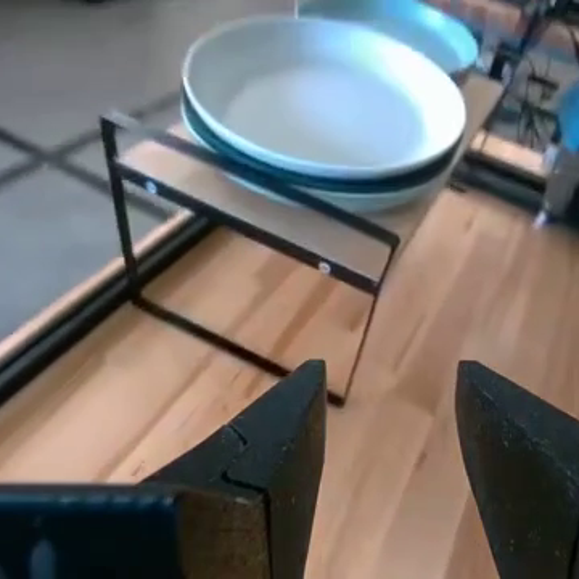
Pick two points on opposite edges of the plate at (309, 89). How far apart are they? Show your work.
Real span ~ 19.4 cm
Edge pixels: (183, 82), (464, 113)
Apparent span = sqrt((464 - 183)**2 + (113 - 82)**2) = 283 px
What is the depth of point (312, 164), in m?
0.300
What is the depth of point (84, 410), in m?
0.373
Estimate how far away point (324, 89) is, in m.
0.400
